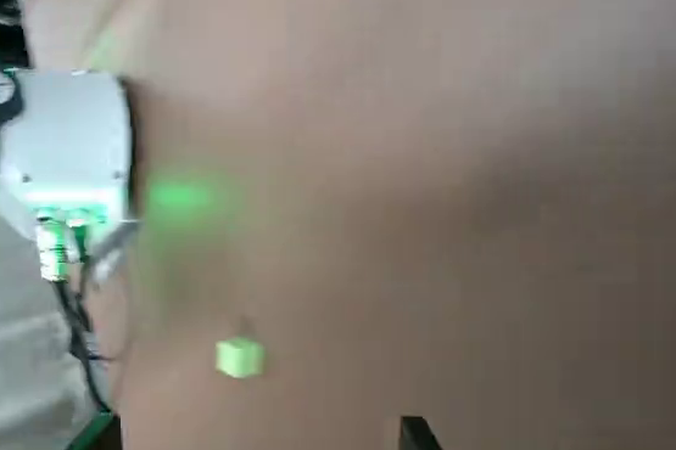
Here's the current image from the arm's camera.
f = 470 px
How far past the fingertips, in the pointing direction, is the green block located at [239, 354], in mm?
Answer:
159
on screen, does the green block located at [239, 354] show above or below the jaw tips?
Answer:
above
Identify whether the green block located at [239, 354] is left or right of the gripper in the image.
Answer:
left
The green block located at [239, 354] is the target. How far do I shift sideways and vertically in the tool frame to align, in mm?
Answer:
left by 27, down by 27
